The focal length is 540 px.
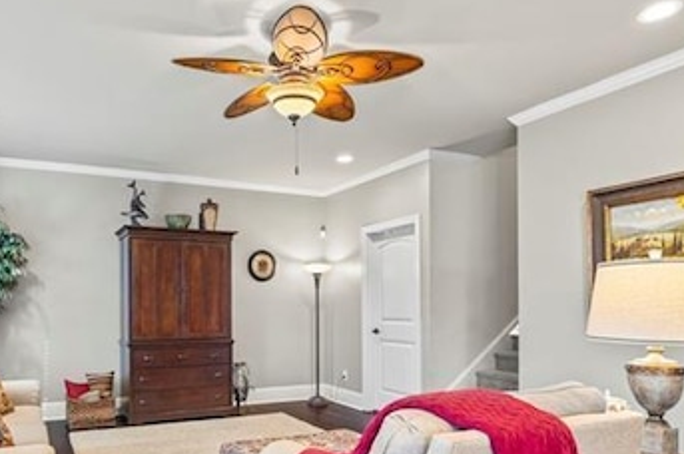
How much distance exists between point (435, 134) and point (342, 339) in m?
2.83

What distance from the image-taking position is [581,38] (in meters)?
3.36

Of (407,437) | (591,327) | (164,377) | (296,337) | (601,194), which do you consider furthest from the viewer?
(296,337)

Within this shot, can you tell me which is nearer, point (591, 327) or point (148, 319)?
point (591, 327)

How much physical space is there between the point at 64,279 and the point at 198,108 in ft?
8.39

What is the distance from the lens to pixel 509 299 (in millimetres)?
5898

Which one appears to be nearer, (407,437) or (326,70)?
(407,437)

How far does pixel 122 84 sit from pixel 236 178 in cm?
275

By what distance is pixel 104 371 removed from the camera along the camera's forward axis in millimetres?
5231

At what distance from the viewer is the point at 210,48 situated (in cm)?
310

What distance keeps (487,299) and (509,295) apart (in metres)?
0.30

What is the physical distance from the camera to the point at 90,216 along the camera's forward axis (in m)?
5.39

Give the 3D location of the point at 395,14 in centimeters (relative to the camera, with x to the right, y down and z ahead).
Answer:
(23, -104, 290)

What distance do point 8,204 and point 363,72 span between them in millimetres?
4071

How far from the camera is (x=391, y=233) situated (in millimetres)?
6023

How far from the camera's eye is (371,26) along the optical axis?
9.83 feet

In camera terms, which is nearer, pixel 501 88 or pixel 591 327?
pixel 591 327

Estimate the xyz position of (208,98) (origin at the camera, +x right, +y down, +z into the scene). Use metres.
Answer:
(-0.96, -0.90, 3.82)

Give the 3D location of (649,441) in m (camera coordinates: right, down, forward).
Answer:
(1.17, 0.85, 2.27)

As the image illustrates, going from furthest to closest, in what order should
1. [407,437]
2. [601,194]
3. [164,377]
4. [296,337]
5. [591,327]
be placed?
[296,337] → [164,377] → [601,194] → [591,327] → [407,437]

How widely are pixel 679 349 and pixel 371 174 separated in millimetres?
3405

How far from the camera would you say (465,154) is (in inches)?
225

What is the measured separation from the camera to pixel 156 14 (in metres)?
2.70
